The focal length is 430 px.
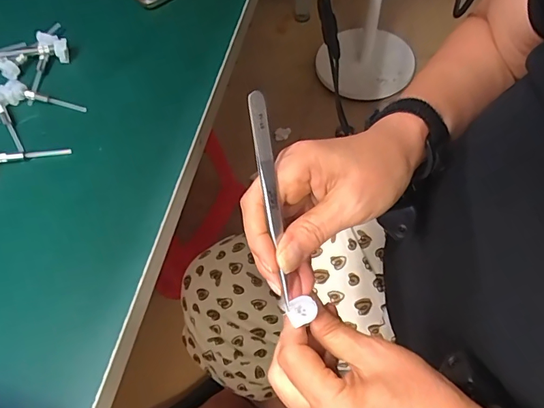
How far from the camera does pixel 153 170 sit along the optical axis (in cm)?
31.2

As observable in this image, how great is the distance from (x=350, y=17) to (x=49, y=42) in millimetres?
1391

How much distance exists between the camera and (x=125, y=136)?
326mm

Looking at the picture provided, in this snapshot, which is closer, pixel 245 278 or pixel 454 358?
pixel 454 358

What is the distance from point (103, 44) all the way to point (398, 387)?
1.123 ft

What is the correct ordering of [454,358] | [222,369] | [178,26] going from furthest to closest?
[222,369], [178,26], [454,358]

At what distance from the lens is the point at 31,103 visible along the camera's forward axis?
1.137ft

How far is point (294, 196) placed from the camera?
0.26 m

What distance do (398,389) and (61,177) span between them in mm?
265

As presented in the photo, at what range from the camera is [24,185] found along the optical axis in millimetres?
311

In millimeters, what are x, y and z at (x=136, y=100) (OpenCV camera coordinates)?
(-107, -81, 339)

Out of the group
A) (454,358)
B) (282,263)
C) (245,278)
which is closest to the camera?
(282,263)

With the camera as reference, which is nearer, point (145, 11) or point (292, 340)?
point (292, 340)

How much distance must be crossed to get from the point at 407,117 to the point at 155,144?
0.18 m

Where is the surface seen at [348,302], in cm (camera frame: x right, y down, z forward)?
(8.7, 11.3, 49.1)

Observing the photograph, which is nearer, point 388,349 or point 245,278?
point 388,349

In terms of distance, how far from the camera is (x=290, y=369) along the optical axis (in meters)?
0.24

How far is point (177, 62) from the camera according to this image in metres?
0.35

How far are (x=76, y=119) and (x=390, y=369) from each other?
0.29 meters

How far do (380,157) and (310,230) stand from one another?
0.06m

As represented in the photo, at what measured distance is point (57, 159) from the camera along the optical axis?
0.32 metres

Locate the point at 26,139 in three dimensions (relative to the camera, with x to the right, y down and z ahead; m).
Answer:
(-0.189, -0.050, 0.330)

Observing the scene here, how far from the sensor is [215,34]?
368 millimetres
